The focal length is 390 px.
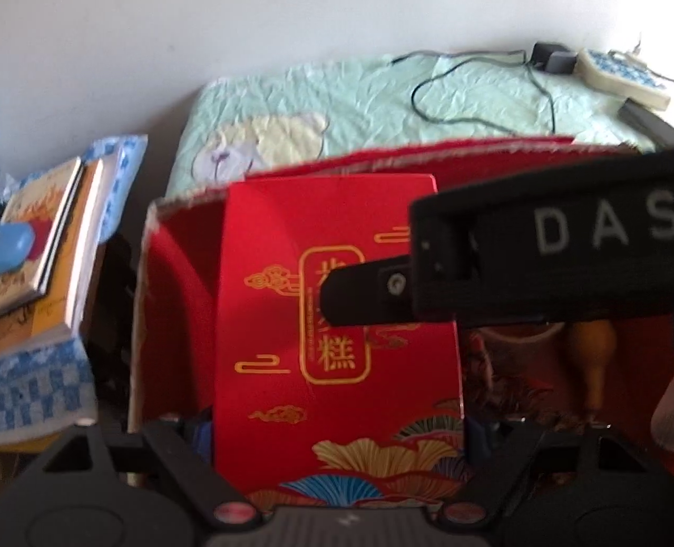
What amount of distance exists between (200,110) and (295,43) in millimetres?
165

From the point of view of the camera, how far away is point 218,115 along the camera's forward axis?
48.5 centimetres

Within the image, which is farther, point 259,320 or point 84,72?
point 84,72

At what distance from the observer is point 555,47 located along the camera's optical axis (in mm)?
429

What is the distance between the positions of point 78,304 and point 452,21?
599 mm

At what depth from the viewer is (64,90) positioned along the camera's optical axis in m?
0.462

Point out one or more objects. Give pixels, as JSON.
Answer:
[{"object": "cable", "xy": [414, 98]}]

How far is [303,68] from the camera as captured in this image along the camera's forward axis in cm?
51.3

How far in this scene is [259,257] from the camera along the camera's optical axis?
5.05 inches

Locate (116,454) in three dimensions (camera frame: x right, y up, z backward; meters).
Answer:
(-0.056, -0.044, -0.078)

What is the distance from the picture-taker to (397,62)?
20.06 inches

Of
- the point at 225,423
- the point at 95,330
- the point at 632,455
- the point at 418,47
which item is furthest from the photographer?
the point at 418,47

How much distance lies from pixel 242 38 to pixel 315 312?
50.2 centimetres

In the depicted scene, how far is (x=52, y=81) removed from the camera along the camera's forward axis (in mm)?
441

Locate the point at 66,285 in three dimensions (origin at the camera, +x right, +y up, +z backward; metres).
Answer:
(-0.292, -0.007, -0.346)

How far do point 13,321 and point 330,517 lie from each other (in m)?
0.475

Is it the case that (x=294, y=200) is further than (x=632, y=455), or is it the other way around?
(x=294, y=200)

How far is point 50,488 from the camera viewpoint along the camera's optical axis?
0.167ft
